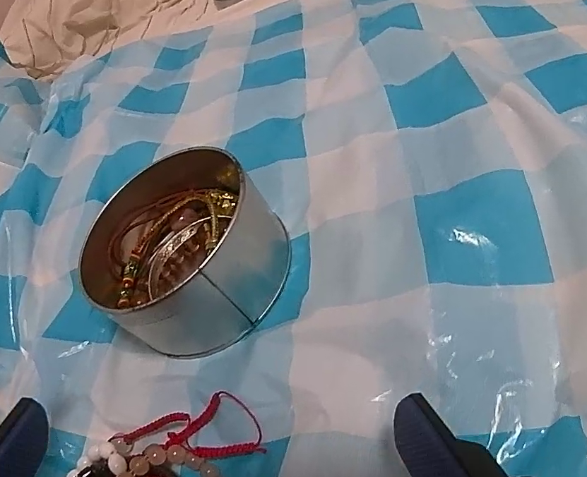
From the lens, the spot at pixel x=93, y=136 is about 344mm away.
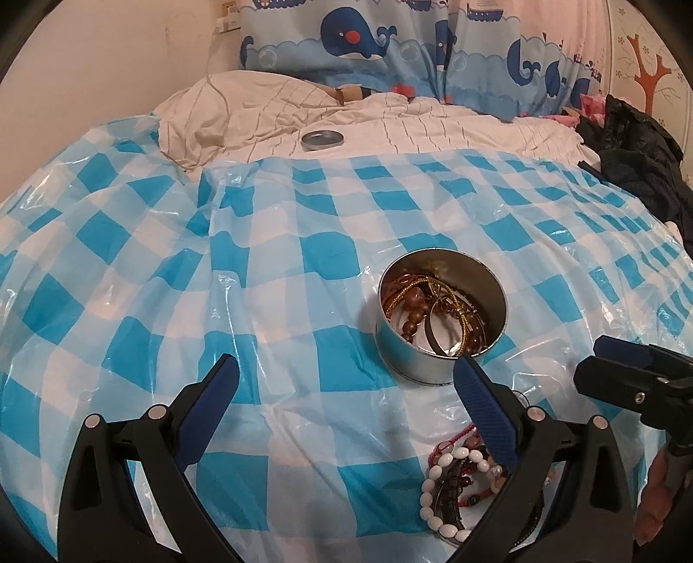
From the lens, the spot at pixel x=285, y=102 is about 740mm away.
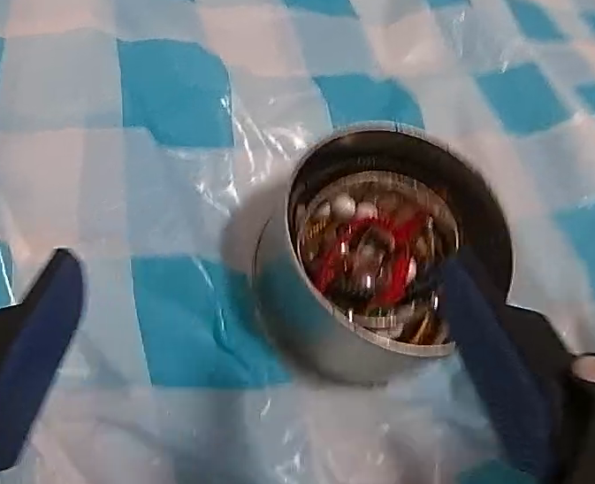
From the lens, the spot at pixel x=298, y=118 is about 267mm away.
